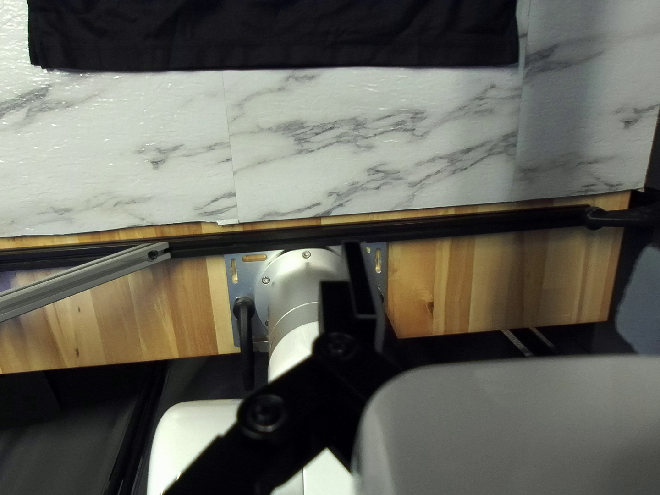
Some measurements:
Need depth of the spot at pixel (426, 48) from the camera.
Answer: 49.0 cm.
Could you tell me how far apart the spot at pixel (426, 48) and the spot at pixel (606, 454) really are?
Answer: 48.2 cm.
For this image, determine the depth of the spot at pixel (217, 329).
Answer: 57.7 cm.
